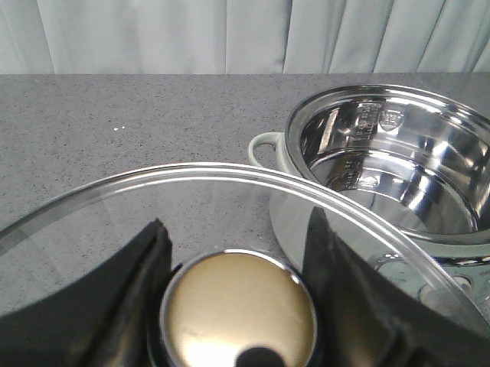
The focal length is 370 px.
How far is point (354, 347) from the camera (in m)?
0.08
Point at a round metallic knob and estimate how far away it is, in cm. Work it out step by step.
Pixel: (237, 307)
Opposite edges: (161, 308), (313, 308)
Apparent size = 313 − 161 = 152 px
Physical size ≈ 3.9 cm
Depth = focal length × physical size ÷ apparent size = 370 × 3.9 ÷ 152 = 9.5 cm
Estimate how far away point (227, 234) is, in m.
0.43
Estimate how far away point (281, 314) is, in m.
0.10
